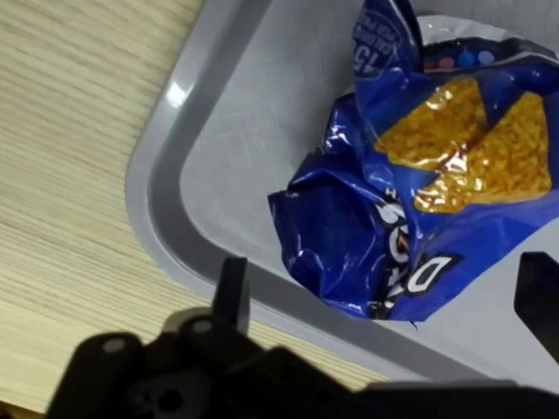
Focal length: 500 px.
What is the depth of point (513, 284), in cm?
25.2
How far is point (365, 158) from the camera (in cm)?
16.8
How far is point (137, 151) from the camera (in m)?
0.204
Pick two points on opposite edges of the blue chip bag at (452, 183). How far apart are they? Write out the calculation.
Actual span ≈ 12.0 cm
Edges: (388, 319), (521, 38)
Apparent span = √((521 − 388)² + (319 − 38)²) = 311 px
